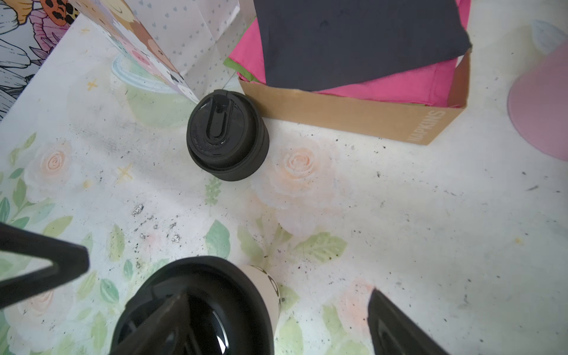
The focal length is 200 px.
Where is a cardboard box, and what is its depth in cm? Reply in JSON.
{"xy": [407, 122], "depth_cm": 18.5}
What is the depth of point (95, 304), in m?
0.238
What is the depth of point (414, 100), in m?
0.185
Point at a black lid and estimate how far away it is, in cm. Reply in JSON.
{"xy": [227, 133], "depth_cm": 20.2}
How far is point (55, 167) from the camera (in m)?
0.303
